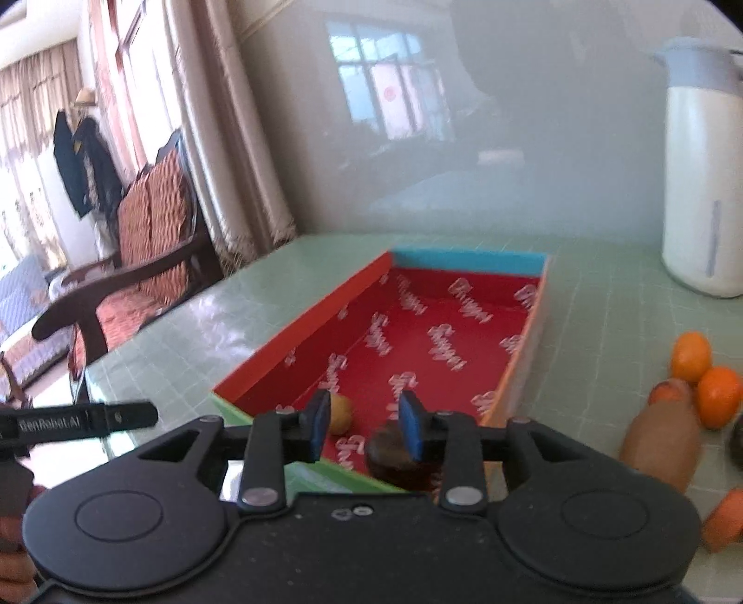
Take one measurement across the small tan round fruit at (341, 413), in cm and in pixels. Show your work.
Actual span ≈ 2.7 cm
Opposite edges: (339, 436), (343, 395)
Apparent span = √((343 − 339)² + (436 − 395)²) = 41 px
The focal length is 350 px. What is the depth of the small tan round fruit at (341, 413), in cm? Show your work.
Distance from the camera = focal length × actual span / apparent span = 350 × 2.7 / 41 = 23.0 cm
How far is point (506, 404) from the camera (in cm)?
16.5
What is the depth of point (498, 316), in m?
0.30
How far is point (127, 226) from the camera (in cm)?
148.6
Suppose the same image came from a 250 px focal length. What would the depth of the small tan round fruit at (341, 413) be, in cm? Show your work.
Distance from the camera = focal length × actual span / apparent span = 250 × 2.7 / 41 = 16.5 cm
